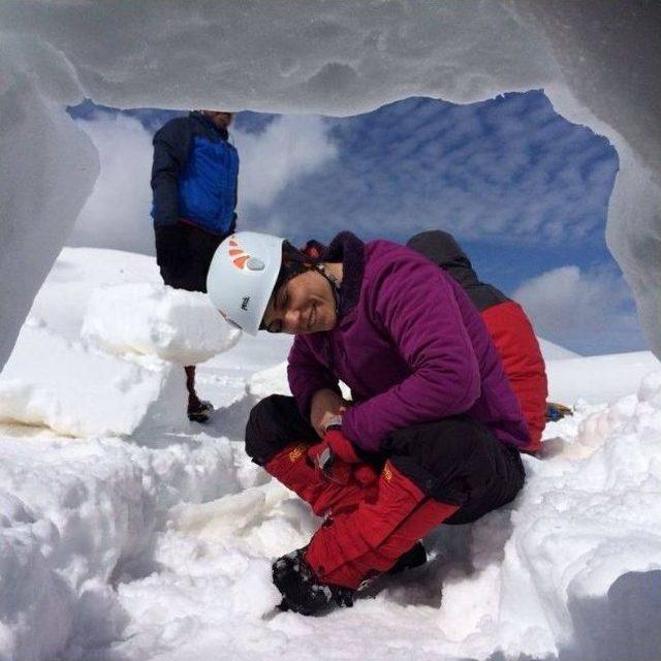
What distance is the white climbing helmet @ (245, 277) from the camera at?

The white climbing helmet @ (245, 277) sits about 281.2 cm away.

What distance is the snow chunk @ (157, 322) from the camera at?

The snow chunk @ (157, 322) sits about 433.5 cm away.

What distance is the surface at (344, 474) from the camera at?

The surface at (344, 474) sits about 295.3 cm away.

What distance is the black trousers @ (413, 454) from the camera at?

The black trousers @ (413, 454) sits about 275.6 cm away.

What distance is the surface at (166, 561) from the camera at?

The surface at (166, 561) sits about 298.1 cm away.

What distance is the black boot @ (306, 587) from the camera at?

The black boot @ (306, 587) sits about 279.1 cm away.

